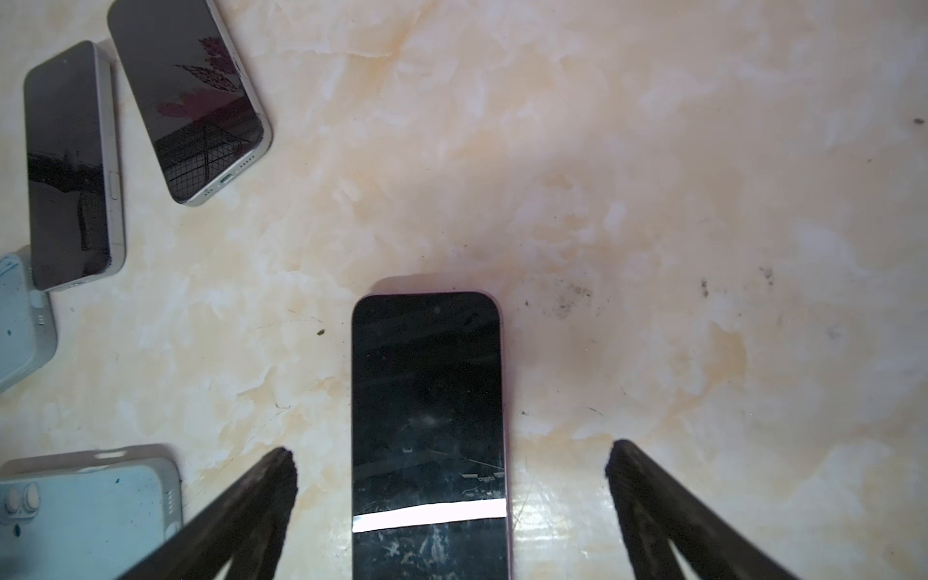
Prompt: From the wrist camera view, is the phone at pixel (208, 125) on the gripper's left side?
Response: Yep.

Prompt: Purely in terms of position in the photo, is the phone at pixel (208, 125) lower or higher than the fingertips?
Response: Higher.

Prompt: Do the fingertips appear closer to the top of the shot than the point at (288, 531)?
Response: Yep.

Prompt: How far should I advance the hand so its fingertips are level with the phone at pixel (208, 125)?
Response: 142 mm.

